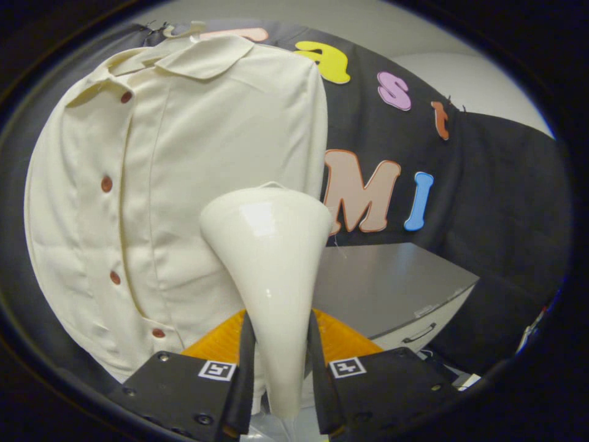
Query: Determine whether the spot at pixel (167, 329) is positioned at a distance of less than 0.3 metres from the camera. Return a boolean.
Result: true
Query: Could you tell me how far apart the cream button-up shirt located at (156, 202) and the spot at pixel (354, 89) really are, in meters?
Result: Roughly 0.716 metres in a straight line.
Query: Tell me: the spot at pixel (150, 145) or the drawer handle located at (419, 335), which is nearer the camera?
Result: Looks like the spot at pixel (150, 145).
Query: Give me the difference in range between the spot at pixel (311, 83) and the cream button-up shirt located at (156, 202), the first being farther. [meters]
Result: by 0.035 metres
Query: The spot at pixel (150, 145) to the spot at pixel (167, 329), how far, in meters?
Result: My estimate is 0.209 metres.
